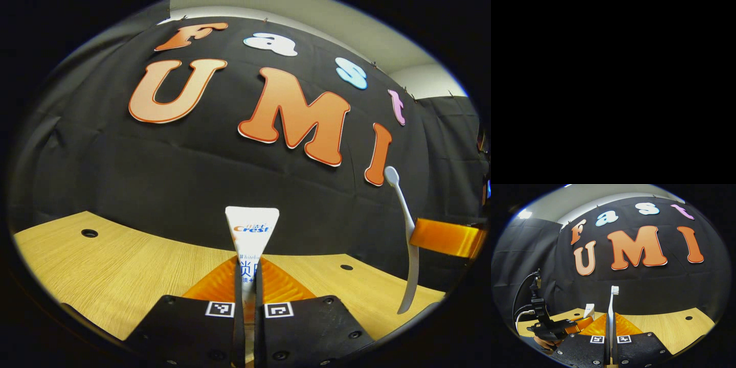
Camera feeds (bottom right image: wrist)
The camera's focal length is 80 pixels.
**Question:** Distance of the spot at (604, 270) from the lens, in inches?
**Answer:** 23.9 in

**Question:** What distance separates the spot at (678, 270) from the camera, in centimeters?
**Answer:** 38.4 cm

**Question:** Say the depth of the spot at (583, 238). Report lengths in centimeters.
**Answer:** 67.3 cm

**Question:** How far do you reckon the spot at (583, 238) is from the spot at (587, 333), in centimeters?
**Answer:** 81.1 cm

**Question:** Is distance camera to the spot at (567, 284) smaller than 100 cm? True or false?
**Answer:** true

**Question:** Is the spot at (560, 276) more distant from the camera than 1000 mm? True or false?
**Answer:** false

